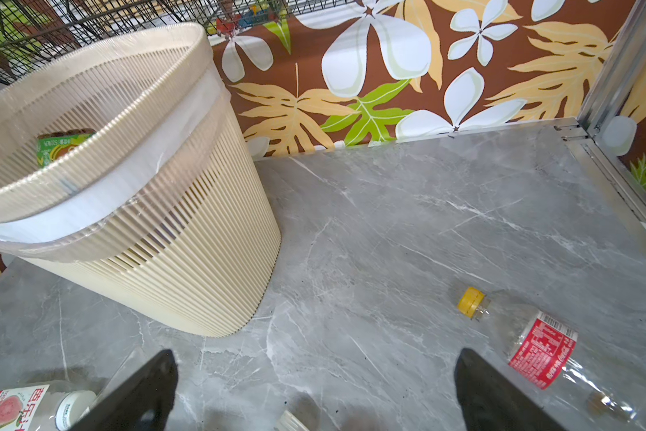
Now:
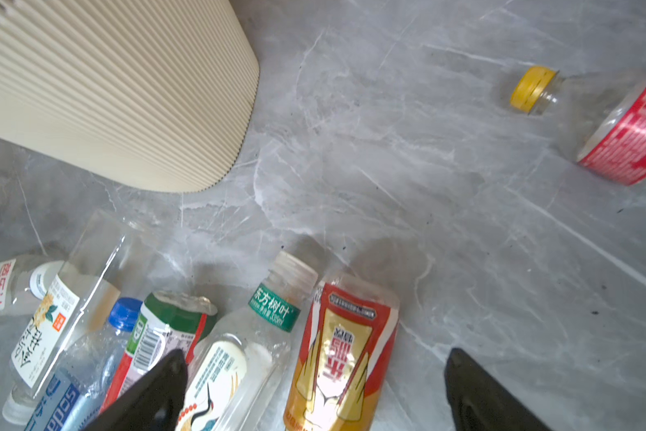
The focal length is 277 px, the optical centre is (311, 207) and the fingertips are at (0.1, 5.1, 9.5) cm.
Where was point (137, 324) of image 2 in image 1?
out of view
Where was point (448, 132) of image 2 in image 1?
[418, 318]
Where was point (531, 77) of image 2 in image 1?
[469, 295]
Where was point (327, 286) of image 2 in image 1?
out of view
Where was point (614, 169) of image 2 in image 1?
[528, 377]
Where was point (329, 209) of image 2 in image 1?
[326, 372]
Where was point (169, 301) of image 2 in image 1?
out of view
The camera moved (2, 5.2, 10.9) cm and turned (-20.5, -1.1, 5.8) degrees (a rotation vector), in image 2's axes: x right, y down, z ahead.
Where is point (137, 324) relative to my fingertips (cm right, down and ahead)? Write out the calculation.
Match in image 1: out of view, so can't triangulate
Depth ~ 22.2 cm
Right of the camera ~ -14.0 cm
Down from the camera ~ 8.8 cm
Offset = (right, down, depth) - fingertips = (-14.0, 8.8, 22.2) - (0.1, 5.1, 9.5) = (-14.1, 3.7, 12.7) cm
Would the fingertips close on that exact spot? no
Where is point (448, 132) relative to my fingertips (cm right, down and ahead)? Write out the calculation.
Match in image 1: (418, 318)
Lens distortion: small, but non-square pixels can throw off triangulation
Depth ~ 25.7 cm
Right of the camera ~ 12.7 cm
Down from the camera ~ -6.5 cm
Offset = (right, down, depth) - fingertips = (12.7, -6.5, 25.7) - (0.1, 5.1, 9.5) = (12.6, -11.6, 16.2) cm
Would the fingertips close on that exact spot? no
